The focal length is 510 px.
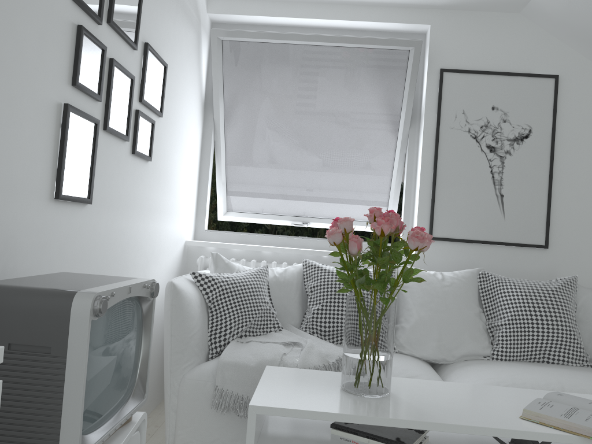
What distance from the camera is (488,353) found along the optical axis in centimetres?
255

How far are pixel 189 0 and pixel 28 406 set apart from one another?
2470 millimetres

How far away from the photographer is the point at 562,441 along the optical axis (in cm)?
140

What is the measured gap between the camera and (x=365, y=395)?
1.59 meters

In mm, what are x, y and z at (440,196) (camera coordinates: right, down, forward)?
(897, -156, 3177)

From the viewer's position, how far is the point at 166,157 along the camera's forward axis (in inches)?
106

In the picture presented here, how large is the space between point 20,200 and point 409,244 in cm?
111

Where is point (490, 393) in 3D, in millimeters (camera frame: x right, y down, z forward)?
(660, 584, 1740)

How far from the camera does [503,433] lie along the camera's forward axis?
1.41m

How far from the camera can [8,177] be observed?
54.2 inches

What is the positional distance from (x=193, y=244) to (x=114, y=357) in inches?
78.7

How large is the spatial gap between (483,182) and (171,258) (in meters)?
1.93

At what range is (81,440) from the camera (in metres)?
1.08

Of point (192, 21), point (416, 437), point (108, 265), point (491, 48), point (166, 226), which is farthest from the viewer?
point (491, 48)

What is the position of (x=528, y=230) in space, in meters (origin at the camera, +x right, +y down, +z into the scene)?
(1.43, 0.05, 3.14)

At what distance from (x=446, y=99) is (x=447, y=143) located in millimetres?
276

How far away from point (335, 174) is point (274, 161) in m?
0.43

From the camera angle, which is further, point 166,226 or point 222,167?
point 222,167

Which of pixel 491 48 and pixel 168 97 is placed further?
pixel 491 48

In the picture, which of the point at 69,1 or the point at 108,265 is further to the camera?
the point at 108,265

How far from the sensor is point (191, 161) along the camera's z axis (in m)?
3.19

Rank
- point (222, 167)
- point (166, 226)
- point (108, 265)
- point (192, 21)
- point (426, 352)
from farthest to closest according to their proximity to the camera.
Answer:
point (222, 167) > point (192, 21) > point (166, 226) > point (426, 352) > point (108, 265)

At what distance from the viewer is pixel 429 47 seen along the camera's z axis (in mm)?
3219
